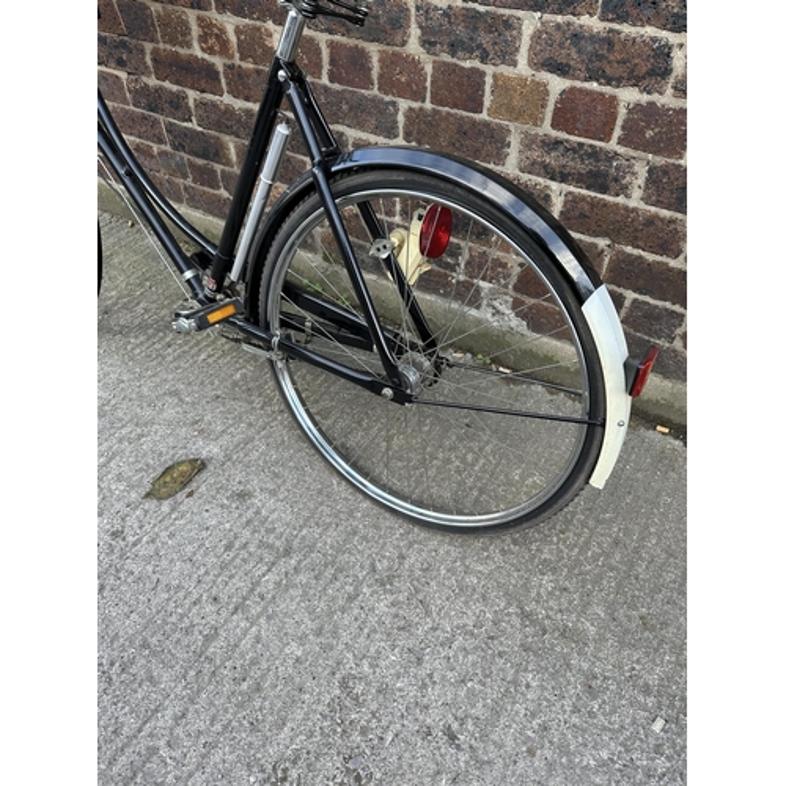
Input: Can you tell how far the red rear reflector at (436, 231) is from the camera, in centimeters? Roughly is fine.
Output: The red rear reflector at (436, 231) sits about 125 cm away.
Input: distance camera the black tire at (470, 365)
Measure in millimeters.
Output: Close to 1587 mm.
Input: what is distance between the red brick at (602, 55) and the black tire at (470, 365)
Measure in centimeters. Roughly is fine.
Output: Best guess: 55 cm.
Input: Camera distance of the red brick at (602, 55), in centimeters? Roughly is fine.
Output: About 133 cm from the camera.
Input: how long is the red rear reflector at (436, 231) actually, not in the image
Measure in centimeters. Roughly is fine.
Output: It's 7 cm long.
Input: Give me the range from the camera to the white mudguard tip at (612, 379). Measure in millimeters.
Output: The depth is 1188 mm.
